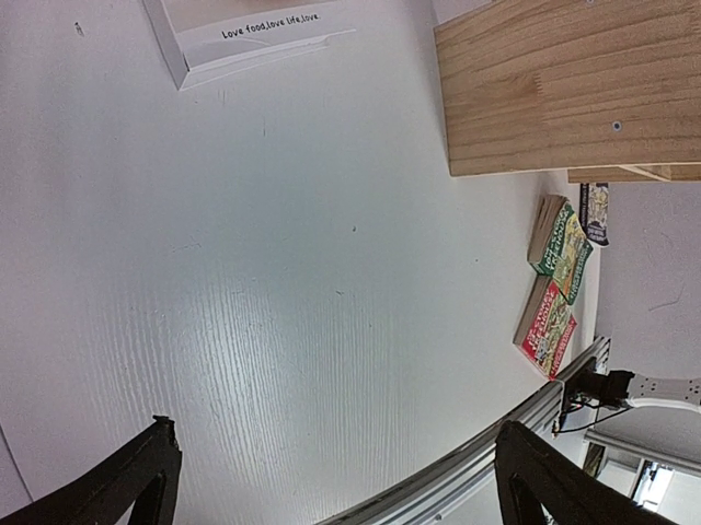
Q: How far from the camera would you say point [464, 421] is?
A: Close to 0.492 meters.
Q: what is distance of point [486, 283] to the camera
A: It's about 0.488 meters away.
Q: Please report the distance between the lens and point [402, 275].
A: Estimated at 0.397 meters.
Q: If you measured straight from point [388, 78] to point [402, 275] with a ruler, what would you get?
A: Best guess: 0.215 meters.
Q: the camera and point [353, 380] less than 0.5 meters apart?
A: Yes.
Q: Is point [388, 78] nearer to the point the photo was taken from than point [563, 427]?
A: Yes.
